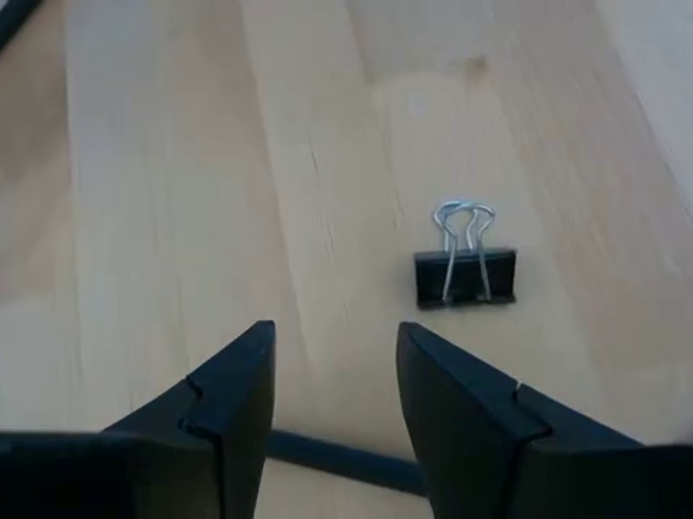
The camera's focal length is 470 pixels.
the black pen at (341, 464) height off gripper centerline, wrist view - Down: 6.4 centimeters.
the small black binder clip at (467, 270) side relative to gripper (left/right) - Right.
left/right shift for the black pen at (341, 464) - Right: 0.6 centimeters.
the black pen at (341, 464) ahead of fingertips along the approach axis - 3.0 centimeters.
